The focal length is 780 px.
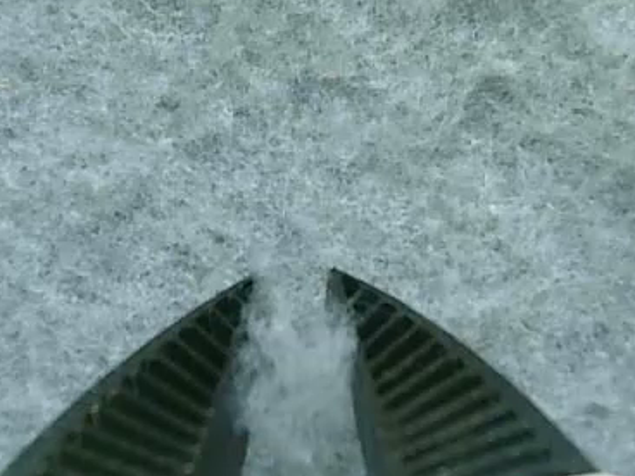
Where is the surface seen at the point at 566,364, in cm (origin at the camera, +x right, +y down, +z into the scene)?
(4.2, 2.1, 13.4)

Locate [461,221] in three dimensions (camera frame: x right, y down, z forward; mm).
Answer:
(25, -3, 135)

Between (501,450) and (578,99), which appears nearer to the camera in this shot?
(501,450)

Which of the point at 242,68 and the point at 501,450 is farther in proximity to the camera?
the point at 242,68

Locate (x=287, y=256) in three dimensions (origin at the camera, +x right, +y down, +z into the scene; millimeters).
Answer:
(-5, 3, 136)

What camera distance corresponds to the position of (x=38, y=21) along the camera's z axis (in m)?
0.137

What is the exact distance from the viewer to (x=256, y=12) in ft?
0.445

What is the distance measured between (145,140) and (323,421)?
5.8 centimetres

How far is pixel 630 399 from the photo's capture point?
0.134 m

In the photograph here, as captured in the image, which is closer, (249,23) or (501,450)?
(501,450)

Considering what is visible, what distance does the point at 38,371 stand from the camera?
0.138 m

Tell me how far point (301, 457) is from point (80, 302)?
47 mm

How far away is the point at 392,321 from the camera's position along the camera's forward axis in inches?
4.55

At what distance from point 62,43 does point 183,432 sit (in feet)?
0.248

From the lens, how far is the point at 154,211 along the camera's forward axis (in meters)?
0.137

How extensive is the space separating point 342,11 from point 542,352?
0.224 ft

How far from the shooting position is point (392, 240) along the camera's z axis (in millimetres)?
135

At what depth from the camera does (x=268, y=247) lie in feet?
0.447

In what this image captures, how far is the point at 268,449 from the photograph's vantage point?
0.449 feet

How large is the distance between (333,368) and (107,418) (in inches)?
1.80
